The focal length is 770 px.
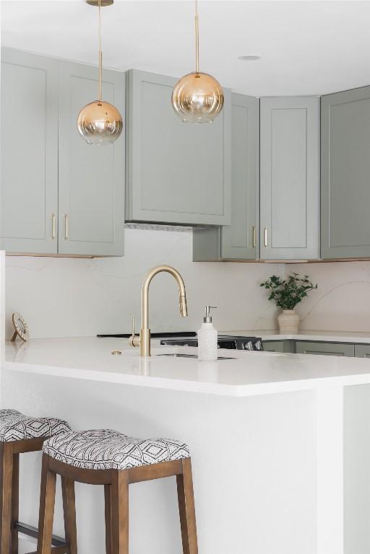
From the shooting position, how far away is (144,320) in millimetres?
2949

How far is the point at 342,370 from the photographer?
2.31 meters

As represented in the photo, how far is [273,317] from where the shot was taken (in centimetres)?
527

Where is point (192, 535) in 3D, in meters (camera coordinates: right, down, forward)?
(0.02, 0.79, 2.37)

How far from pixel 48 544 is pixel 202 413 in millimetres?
657

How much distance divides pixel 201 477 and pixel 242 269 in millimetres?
2733

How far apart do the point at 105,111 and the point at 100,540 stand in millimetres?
1644

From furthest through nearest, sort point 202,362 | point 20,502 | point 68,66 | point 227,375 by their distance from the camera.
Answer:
point 68,66
point 20,502
point 202,362
point 227,375

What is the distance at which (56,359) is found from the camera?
286 cm

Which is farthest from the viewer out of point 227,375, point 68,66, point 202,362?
point 68,66

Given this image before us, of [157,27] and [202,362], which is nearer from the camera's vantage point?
[202,362]

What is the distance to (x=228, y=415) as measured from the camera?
94.2 inches

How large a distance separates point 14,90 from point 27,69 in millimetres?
133

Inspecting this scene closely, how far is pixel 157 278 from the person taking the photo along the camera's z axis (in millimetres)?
4691

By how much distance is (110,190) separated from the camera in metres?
4.06

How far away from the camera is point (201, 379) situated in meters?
2.13

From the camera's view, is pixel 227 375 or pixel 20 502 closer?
pixel 227 375

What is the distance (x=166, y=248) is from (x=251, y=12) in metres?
1.78

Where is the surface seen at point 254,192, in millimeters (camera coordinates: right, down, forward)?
(426, -519, 4723)

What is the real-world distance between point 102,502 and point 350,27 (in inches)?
90.4

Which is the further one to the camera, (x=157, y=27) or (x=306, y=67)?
(x=306, y=67)

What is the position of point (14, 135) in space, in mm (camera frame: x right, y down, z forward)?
(-827, -683, 3740)

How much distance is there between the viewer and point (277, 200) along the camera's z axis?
473cm
